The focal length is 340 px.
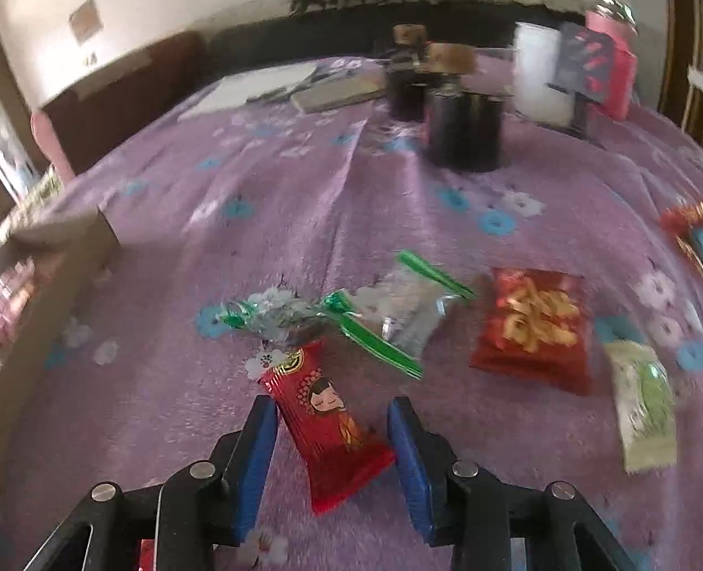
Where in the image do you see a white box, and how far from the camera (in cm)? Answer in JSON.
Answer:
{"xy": [542, 73], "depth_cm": 25.3}

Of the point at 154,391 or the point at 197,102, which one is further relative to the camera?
the point at 197,102

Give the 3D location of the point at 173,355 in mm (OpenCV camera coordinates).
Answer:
(-91, 35, 158)

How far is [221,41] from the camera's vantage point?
1.280 meters

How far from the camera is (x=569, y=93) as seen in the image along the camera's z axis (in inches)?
9.56

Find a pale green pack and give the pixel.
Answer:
(645, 407)

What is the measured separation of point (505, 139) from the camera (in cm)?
25.8

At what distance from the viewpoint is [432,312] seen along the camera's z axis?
0.140 m

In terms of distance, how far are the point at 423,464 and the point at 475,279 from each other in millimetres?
109

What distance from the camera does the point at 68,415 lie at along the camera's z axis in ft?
0.444

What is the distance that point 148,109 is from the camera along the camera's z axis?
3.923ft

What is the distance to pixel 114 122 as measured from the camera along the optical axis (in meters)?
1.053

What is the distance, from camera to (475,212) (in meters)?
0.201

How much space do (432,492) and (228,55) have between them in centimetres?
179.5

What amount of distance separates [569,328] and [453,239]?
0.277ft

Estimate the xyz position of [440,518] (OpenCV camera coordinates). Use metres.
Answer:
(0.021, 0.051, 0.062)

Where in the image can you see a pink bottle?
(623, 72)

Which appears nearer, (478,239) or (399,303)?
(399,303)

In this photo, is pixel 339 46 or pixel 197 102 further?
pixel 339 46

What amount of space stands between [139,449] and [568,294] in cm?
20.6
